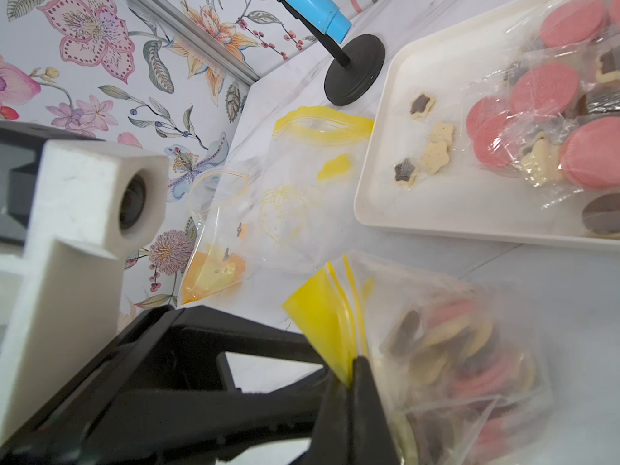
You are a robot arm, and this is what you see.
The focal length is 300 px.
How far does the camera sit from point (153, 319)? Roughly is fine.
6 in
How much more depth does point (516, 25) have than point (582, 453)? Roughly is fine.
4 in
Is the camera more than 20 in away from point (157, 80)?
yes
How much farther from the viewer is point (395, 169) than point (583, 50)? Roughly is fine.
5 in
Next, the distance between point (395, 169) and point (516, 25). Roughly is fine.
7 in
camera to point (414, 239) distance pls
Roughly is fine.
12 in
